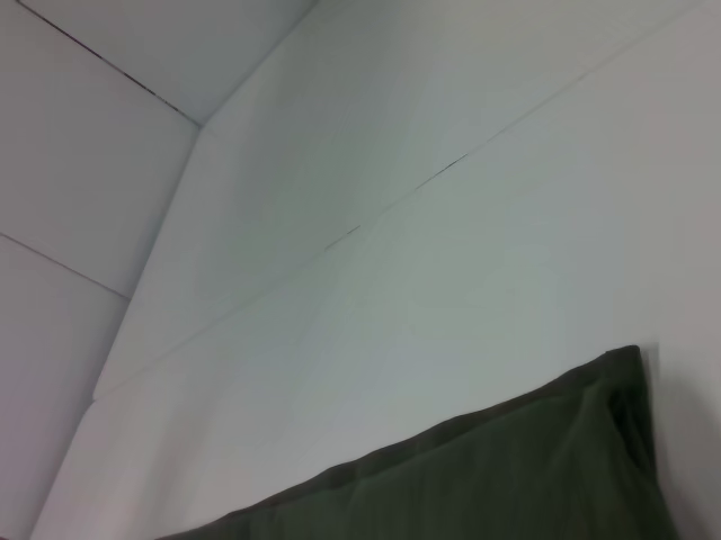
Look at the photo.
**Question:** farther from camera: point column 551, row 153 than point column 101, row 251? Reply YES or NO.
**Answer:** NO

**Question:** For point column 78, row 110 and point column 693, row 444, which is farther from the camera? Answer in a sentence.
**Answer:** Between point column 78, row 110 and point column 693, row 444, the greater distance from the camera belongs to point column 78, row 110.

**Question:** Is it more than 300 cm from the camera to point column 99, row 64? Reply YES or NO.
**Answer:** NO

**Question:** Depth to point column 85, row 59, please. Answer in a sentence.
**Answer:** Measured from the camera, point column 85, row 59 is 120.9 cm away.

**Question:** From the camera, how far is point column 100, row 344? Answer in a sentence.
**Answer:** The z-distance from the camera to point column 100, row 344 is 106.8 cm.

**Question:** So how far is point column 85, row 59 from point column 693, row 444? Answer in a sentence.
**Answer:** The estimated distance from point column 693, row 444 to point column 85, row 59 is 121.3 cm.

